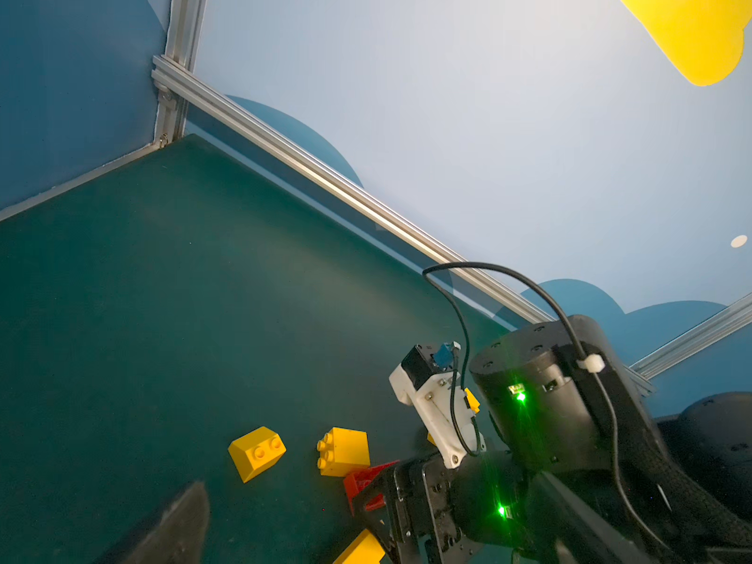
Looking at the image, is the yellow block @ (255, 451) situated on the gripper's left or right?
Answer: The answer is left.
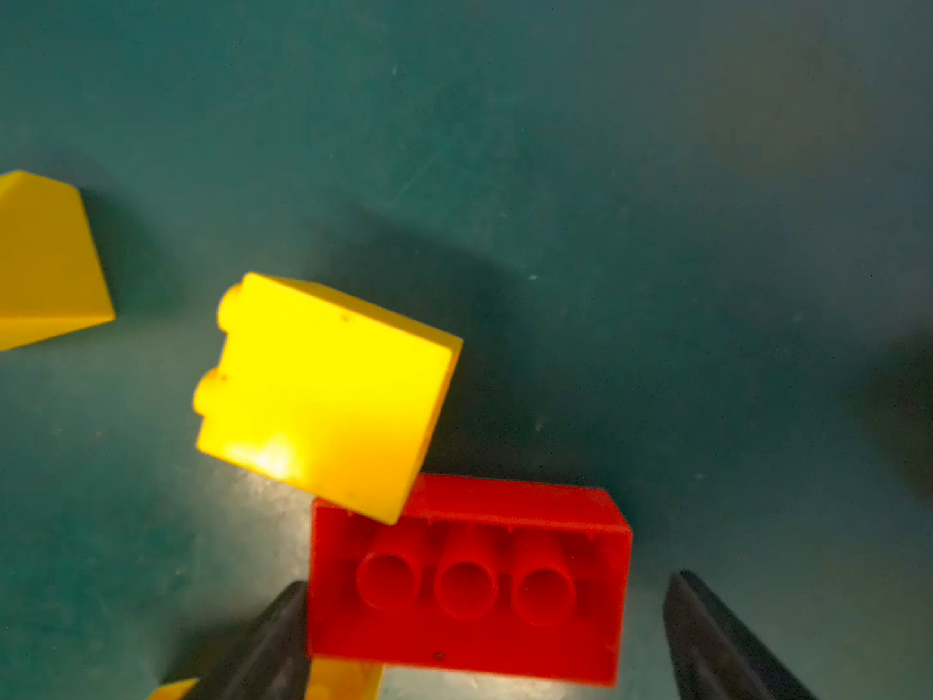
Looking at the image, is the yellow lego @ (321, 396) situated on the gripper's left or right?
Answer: The answer is left.
